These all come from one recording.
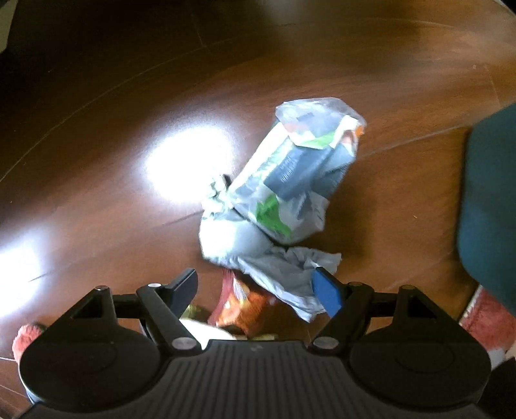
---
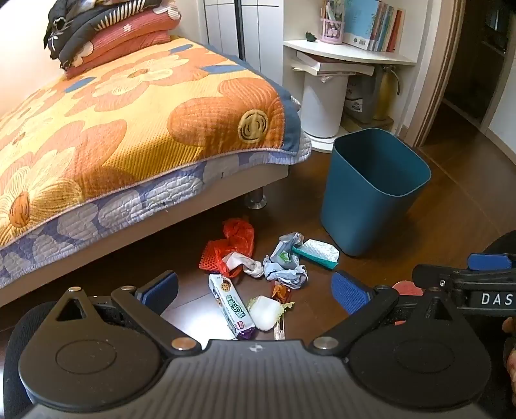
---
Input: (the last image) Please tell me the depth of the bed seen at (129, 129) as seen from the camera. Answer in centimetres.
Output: 39.5 centimetres
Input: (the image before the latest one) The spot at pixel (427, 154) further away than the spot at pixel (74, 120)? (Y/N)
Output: Y
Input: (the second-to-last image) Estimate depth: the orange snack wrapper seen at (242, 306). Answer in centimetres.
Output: 18.5 centimetres
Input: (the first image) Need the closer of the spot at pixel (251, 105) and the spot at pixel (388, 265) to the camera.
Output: the spot at pixel (251, 105)
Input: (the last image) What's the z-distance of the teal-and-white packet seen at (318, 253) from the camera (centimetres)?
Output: 65.8 centimetres
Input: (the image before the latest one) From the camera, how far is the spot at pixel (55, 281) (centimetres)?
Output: 18.9 centimetres
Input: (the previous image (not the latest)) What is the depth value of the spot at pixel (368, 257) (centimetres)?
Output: 20.1 centimetres
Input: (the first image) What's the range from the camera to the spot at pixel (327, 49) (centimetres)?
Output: 16.8 centimetres
